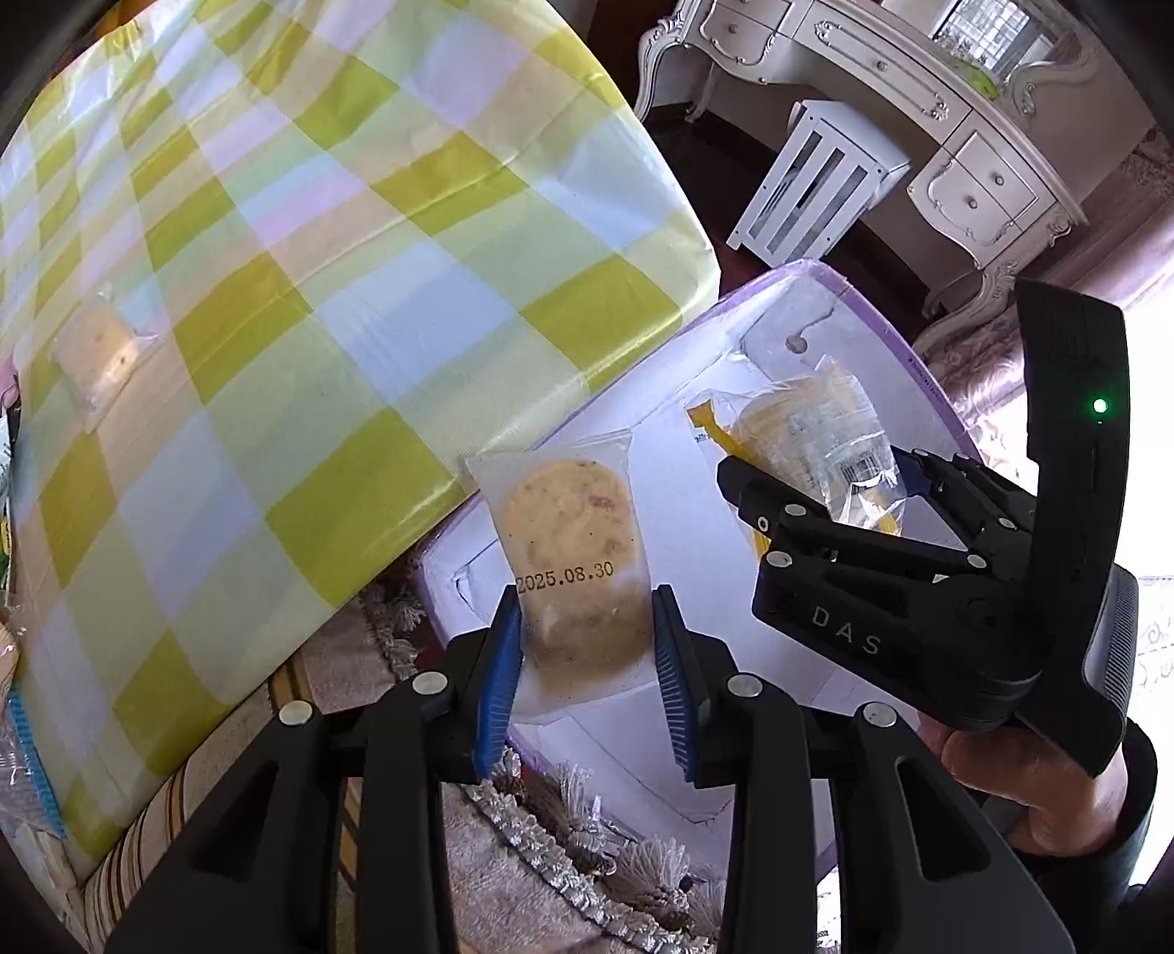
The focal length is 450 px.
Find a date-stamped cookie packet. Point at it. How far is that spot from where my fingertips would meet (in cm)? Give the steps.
Where the fingertips would meet: at (587, 606), depth ≈ 13.1 cm
Date-stamped cookie packet: at (569, 558), depth ≈ 11.9 cm
Forward = object depth - fingertip depth = 11.9 - 13.1 = -1.2 cm
Right of the fingertips ≈ -0.5 cm
Down from the fingertips ≈ -1.6 cm
Total distance = sqrt(forward^2 + right^2 + down^2) = sqrt((-1.2)^2 + (-0.5)^2 + (-1.6)^2) = 2.1 cm
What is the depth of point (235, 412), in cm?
12.3
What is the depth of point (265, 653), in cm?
10.8
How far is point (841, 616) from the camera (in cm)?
9.7
